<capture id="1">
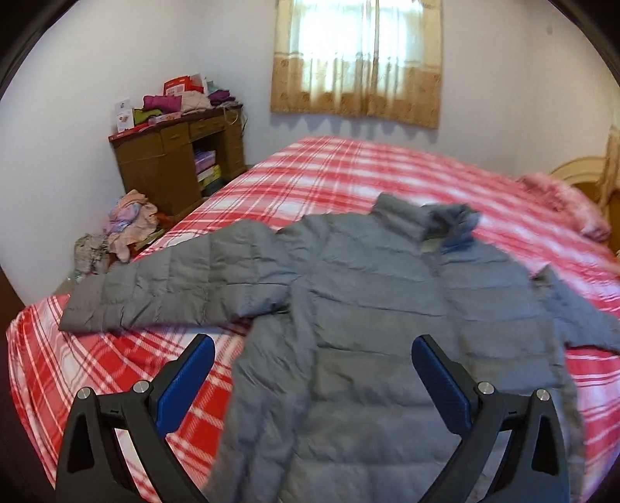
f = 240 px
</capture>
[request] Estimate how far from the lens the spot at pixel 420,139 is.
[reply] about 168.0 centimetres
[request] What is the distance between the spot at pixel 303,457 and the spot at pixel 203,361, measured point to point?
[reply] about 12.8 centimetres
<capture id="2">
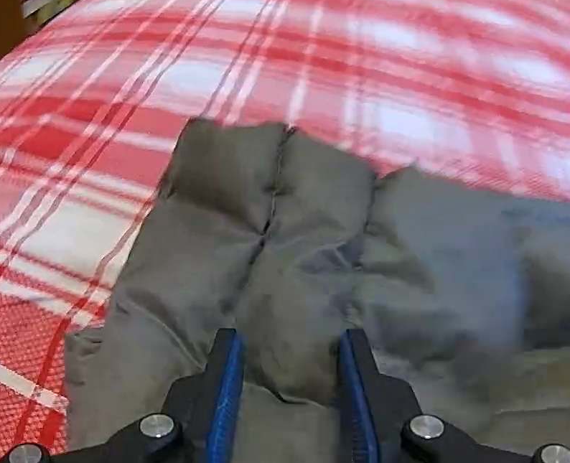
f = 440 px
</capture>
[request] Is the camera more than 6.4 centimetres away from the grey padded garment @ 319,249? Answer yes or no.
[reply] yes
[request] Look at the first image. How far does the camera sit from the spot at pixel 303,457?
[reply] about 14.6 centimetres
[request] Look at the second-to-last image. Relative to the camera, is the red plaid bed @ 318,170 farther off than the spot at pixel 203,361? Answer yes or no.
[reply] yes
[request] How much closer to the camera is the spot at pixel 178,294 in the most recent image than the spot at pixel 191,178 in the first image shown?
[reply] 136.8 centimetres
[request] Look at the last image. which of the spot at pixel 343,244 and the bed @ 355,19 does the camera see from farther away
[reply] the bed @ 355,19
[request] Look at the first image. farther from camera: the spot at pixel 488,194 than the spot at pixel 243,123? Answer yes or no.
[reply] no
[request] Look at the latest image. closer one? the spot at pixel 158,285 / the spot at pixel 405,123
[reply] the spot at pixel 158,285
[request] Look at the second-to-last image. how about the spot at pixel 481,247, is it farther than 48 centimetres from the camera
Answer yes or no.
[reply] no
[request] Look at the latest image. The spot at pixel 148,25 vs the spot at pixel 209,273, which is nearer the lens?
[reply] the spot at pixel 209,273
